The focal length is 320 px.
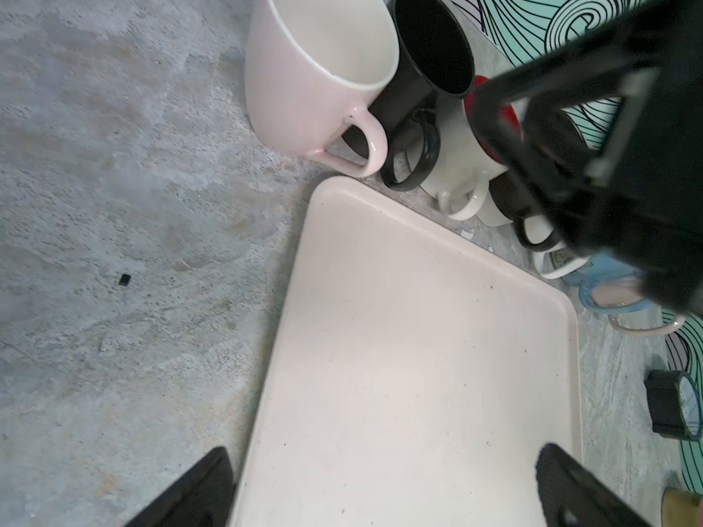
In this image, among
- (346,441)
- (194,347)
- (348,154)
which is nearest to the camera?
(194,347)

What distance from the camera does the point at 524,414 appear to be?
324 millimetres

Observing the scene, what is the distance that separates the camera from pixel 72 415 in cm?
17.4

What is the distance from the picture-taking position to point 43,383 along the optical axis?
0.173m

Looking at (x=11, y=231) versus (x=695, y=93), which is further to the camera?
(x=11, y=231)

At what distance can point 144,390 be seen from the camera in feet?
0.622

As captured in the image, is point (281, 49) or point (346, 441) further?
point (346, 441)

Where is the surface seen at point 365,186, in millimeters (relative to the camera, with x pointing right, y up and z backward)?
(13, 61, -277)

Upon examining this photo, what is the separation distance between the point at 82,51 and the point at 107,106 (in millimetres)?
33

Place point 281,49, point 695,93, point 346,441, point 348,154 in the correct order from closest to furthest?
point 695,93, point 281,49, point 346,441, point 348,154

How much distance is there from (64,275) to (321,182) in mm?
169

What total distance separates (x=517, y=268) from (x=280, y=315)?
277 mm

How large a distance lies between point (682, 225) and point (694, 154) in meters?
0.014

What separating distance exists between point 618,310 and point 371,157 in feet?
1.194

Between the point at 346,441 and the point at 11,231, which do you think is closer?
the point at 11,231

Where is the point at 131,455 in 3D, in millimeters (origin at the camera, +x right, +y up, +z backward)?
(-117, -97, -180)

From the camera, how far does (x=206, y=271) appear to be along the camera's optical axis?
0.218 metres

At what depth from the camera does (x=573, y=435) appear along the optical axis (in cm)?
35.4

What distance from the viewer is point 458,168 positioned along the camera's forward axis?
0.280 m

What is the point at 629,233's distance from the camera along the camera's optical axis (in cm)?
7.8

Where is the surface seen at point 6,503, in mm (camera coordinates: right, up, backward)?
(-156, -102, -158)

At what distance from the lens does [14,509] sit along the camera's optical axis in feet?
0.519

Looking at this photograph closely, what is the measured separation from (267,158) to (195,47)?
0.282 ft
